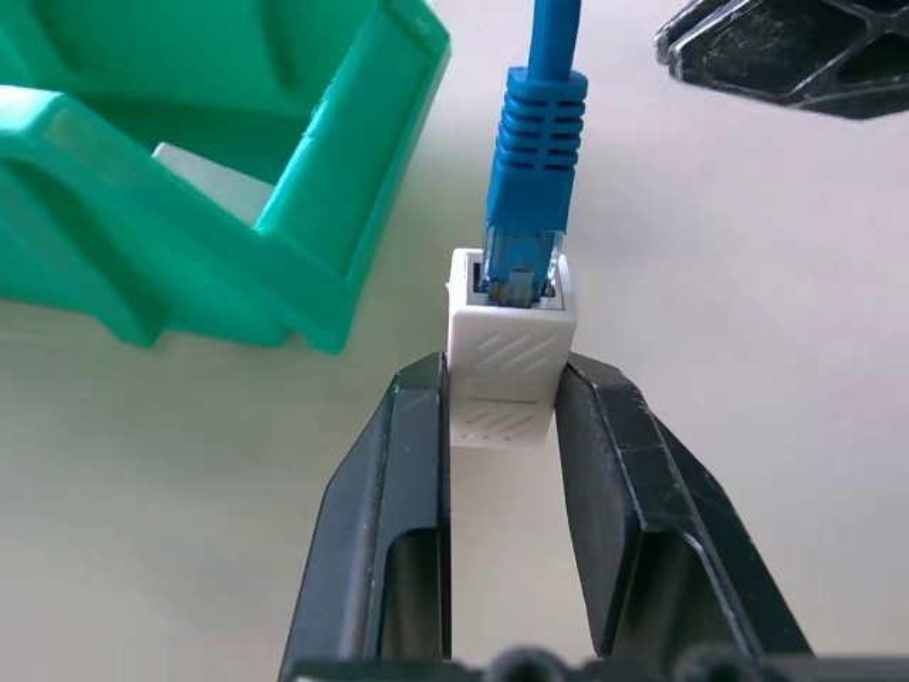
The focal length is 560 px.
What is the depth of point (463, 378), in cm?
9.4
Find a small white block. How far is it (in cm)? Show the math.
Pixel: (506, 351)
Endpoints: (447, 347), (569, 351)
Span in the image = sqrt((569 - 447)^2 + (351 - 347)^2) = 122 px
Physical span: about 1.9 cm
Distance = focal length * physical span / span in the image = 560 * 1.9 / 122 = 8.7 cm
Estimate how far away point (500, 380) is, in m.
0.093
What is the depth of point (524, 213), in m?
0.077
